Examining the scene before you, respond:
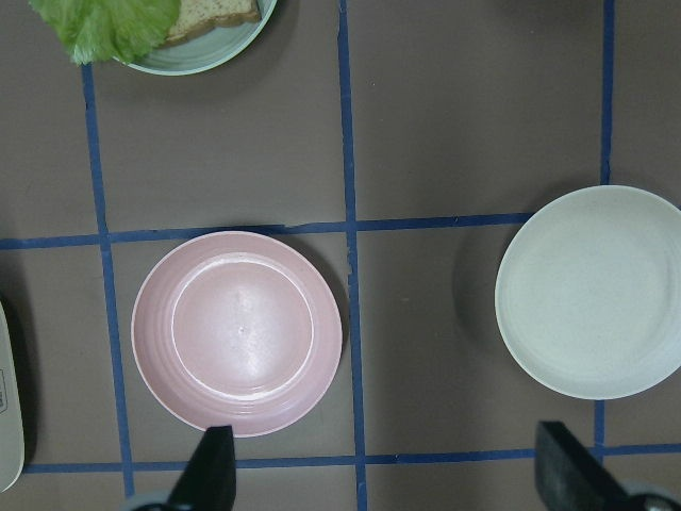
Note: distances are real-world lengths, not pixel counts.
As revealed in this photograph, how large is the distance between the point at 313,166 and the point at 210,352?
0.213 meters

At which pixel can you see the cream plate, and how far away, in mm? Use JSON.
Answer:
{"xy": [590, 293], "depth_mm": 476}

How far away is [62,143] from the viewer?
47.9cm

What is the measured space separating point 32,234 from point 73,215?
1.87 inches

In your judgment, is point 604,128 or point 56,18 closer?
point 56,18

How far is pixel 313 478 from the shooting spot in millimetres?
514

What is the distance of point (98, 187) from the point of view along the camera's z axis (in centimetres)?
48.4

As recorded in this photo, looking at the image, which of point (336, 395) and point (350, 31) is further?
point (336, 395)

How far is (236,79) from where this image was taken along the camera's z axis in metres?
0.468

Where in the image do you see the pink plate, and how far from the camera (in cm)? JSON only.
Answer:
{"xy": [236, 332], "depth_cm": 49.6}

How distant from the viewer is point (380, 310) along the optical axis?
0.491 metres

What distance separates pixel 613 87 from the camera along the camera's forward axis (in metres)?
0.461

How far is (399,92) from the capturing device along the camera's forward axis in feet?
1.529

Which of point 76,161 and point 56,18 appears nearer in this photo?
point 56,18

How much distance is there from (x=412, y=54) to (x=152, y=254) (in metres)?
0.317

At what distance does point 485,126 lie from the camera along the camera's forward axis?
0.468m

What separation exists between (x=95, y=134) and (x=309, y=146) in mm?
207

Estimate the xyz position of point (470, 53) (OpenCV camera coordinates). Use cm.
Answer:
(11.9, -19.0, 46.0)

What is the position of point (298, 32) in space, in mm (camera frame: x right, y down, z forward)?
(-42, -210, 461)
